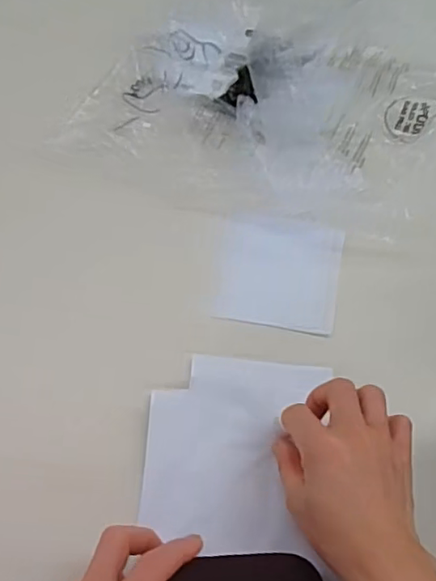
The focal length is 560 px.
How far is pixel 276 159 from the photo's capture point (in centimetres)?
54.8

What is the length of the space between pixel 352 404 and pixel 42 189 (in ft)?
1.092

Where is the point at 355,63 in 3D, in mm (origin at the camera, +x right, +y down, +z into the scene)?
(145, -239, 645)

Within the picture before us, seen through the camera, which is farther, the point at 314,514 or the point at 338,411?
the point at 338,411

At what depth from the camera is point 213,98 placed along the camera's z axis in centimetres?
60.1

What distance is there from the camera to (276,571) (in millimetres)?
336

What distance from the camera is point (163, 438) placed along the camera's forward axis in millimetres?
391

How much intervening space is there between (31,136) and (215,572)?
438 mm

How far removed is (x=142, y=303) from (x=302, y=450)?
0.646 feet

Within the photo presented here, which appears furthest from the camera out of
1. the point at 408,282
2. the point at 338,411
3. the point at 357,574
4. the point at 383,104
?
the point at 383,104

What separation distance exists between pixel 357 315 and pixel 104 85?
0.359m

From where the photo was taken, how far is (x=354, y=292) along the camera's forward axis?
48.9 cm

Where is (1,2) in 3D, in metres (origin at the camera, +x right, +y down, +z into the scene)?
(-0.261, -0.342, 0.699)

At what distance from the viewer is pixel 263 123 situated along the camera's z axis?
55.6 cm

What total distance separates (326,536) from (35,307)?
0.294 m

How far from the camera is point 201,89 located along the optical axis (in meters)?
0.610

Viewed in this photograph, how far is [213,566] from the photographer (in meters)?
0.333

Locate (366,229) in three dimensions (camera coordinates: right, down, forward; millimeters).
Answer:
(131, -52, 521)

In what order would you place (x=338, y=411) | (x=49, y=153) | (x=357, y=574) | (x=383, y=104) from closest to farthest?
(x=357, y=574) → (x=338, y=411) → (x=49, y=153) → (x=383, y=104)

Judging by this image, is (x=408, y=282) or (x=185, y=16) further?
(x=185, y=16)

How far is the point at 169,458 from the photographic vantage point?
382 mm

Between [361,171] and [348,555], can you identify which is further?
[361,171]

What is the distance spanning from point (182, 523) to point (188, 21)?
545mm
